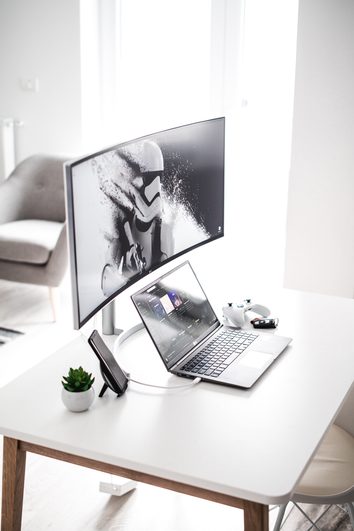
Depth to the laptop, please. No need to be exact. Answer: 2.1 meters
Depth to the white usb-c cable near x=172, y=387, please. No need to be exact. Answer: 1.8 meters
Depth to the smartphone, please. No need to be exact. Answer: 1.8 meters
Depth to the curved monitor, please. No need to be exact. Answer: 2.0 meters
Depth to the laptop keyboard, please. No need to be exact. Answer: 2.0 meters
